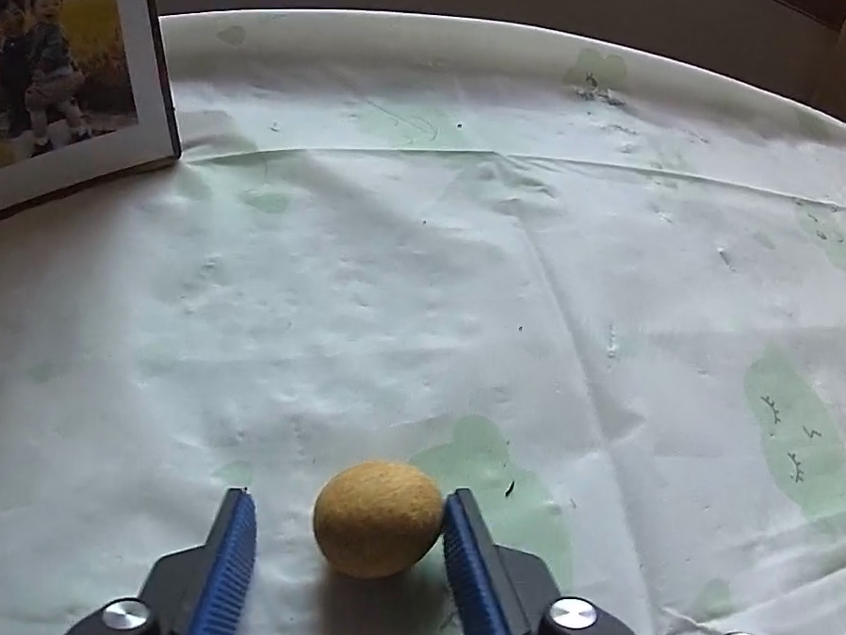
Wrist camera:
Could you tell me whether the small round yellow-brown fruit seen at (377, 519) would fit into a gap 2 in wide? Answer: Yes.
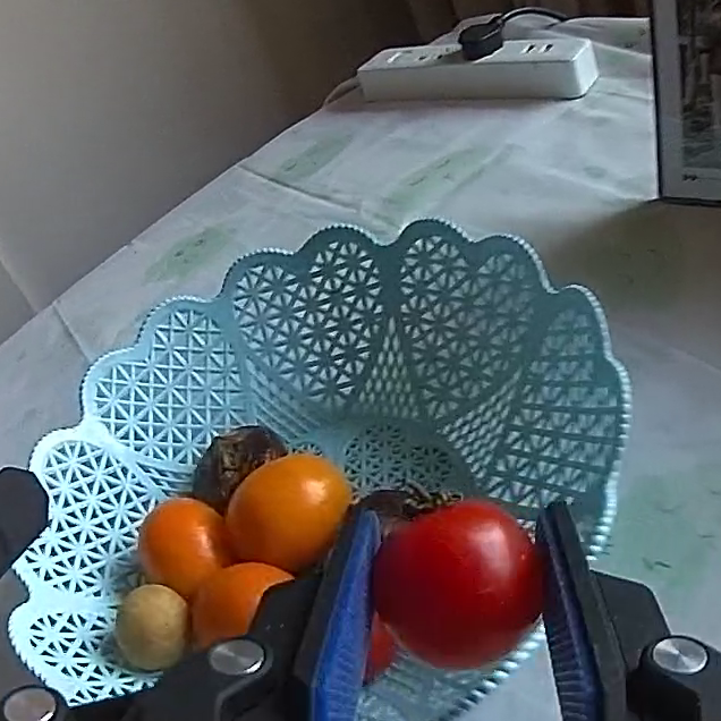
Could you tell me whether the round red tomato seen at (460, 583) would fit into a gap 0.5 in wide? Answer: No.
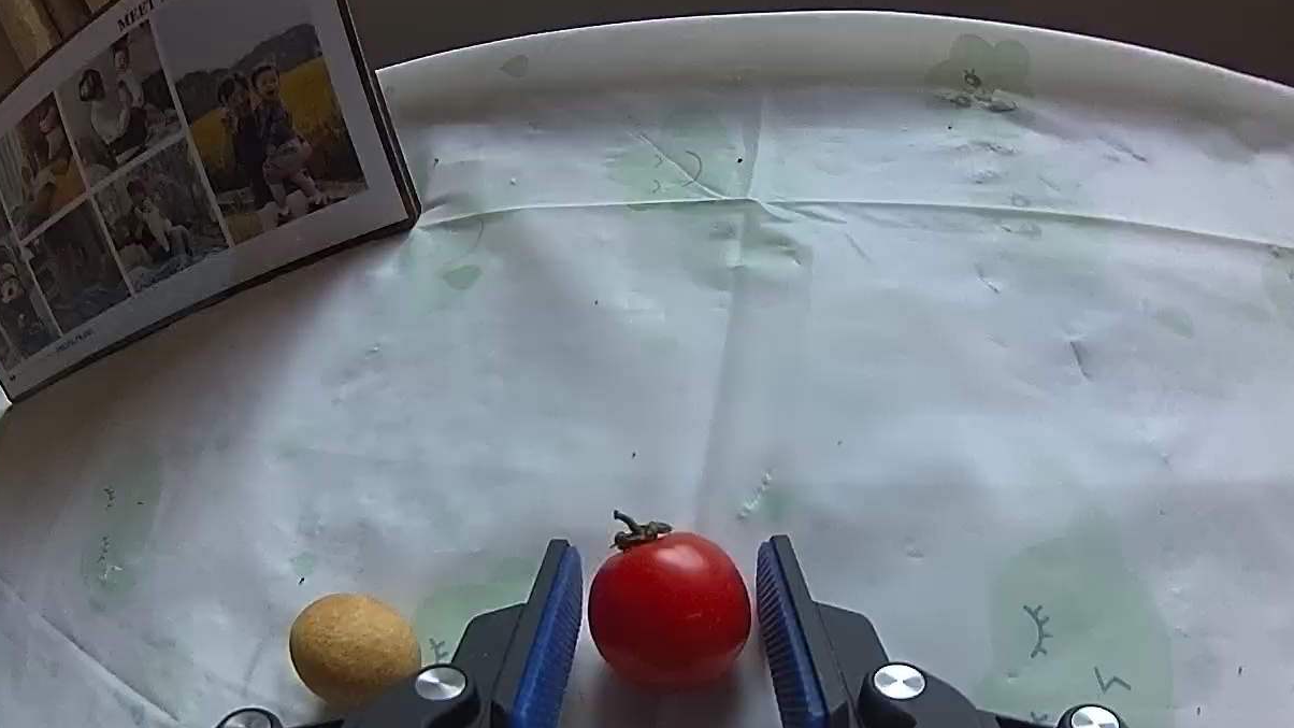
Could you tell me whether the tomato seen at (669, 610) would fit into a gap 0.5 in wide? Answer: No.
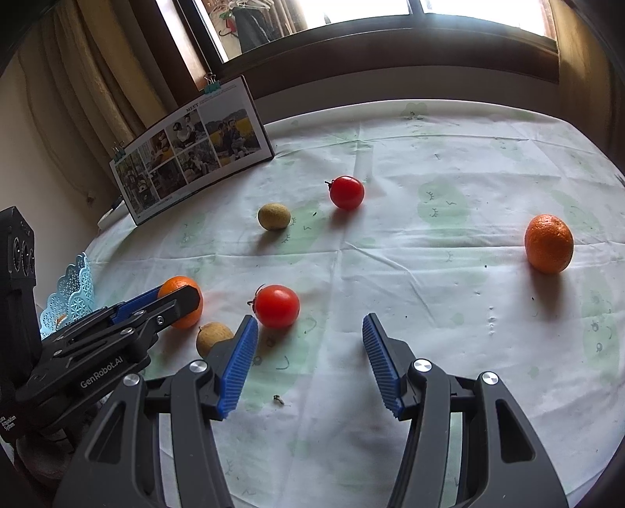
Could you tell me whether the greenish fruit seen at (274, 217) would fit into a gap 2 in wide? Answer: Yes.
